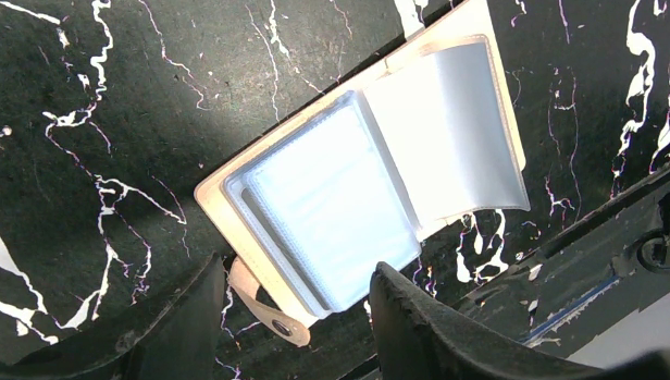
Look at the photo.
depth from camera for pixel (34, 32) Around 149 mm.
For the log: distance between pixel (234, 158) and pixel (34, 32)? Around 84 mm.
Which is the more distant of pixel (39, 210) and pixel (249, 260)? Pixel (249, 260).
Under 130 mm from the camera, pixel (234, 158)? Reply YES or NO. NO.
Pixel (240, 65) from pixel (123, 158), distance? Around 59 mm.
In this picture, how far from the camera is pixel (240, 65)? Around 186 mm.
